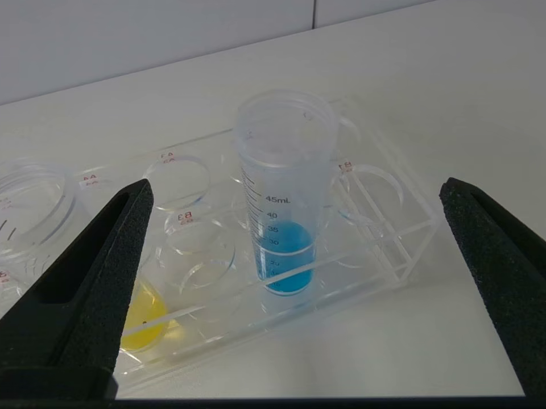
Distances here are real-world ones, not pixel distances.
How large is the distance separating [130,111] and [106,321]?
250 mm

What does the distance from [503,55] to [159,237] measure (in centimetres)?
33.5

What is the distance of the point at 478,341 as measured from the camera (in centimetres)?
19.2

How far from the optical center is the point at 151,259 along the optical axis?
0.222 metres

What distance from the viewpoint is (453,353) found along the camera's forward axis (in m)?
0.189

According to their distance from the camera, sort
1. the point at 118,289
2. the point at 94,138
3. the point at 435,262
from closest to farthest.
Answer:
the point at 118,289, the point at 435,262, the point at 94,138

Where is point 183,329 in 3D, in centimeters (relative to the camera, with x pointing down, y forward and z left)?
(6.7, 19.7, 4.8)

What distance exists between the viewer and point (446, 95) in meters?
0.301

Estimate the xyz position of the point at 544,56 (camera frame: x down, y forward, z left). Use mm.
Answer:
(-133, 327, -244)

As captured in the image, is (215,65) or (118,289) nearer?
(118,289)

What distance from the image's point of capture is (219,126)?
28.5 centimetres

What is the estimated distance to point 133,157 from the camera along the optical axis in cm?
26.9

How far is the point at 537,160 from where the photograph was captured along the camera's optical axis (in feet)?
0.854

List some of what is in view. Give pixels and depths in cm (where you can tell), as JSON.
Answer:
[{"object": "clear rack", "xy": [398, 249]}, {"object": "yellow-liquid tube", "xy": [146, 317], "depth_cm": 16.5}]

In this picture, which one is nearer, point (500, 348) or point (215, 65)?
point (500, 348)

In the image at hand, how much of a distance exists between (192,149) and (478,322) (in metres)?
0.214

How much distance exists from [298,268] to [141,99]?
8.60 inches

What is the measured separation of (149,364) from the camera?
0.187 metres
